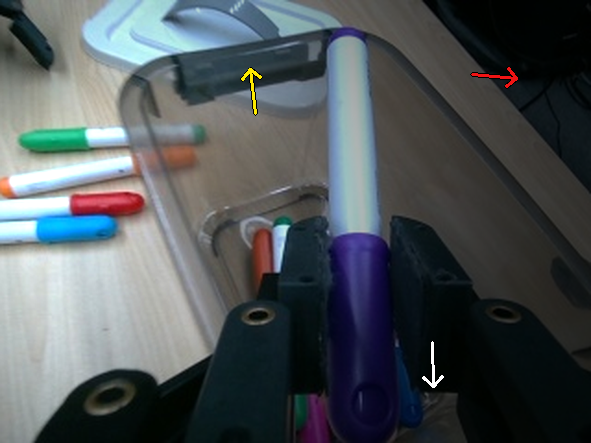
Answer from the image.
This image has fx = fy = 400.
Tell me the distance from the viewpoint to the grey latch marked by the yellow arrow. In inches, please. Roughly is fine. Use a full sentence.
The distance from the camera to the grey latch marked by the yellow arrow is 9 inches.

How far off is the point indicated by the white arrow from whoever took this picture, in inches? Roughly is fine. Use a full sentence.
The camera is separated from the point indicated by the white arrow by 3 inches.

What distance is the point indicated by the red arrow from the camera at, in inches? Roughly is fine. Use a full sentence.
The camera is separated from the point indicated by the red arrow by 63 inches.

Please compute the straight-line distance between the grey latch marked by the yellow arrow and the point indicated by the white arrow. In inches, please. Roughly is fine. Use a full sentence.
A string stretched from the grey latch marked by the yellow arrow to the point indicated by the white arrow would measure 8 inches.

